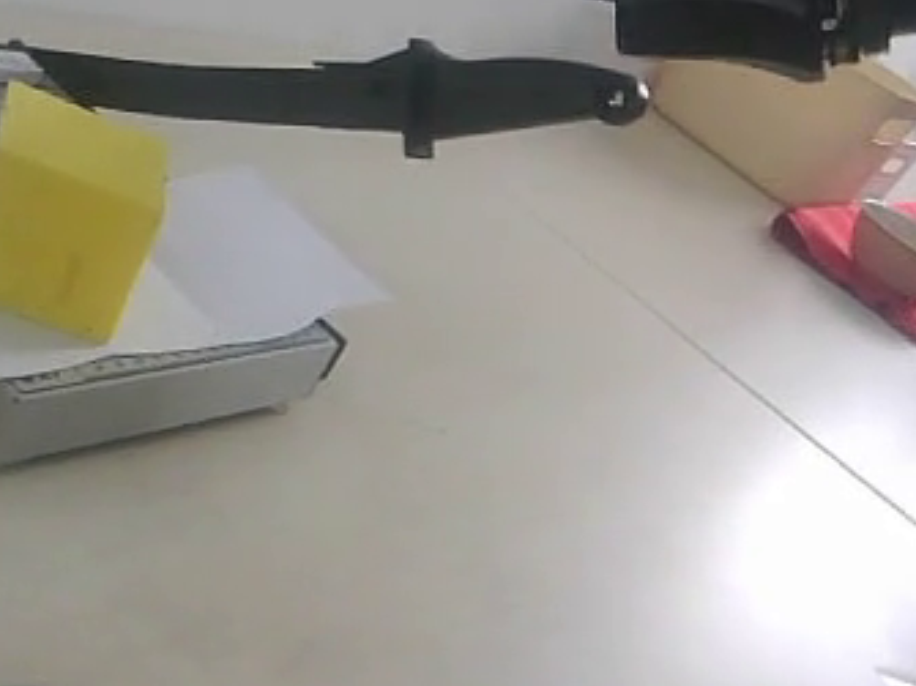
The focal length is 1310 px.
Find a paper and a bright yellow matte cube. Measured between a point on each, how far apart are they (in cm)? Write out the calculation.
Paper: pixel (252, 280), depth ~ 57.2 cm
Bright yellow matte cube: pixel (64, 211), depth ~ 45.5 cm
Difference in the image plane ~ 5.3 cm
Depth difference = 57.2 - 45.5 = 11.7 cm
Distance = sqrt(difference in the image plane**2 + depth difference**2) = sqrt(5.3**2 + 11.7**2) = 12.8 cm
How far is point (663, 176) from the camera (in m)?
1.197
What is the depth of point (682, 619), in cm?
60.8
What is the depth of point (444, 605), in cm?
52.9
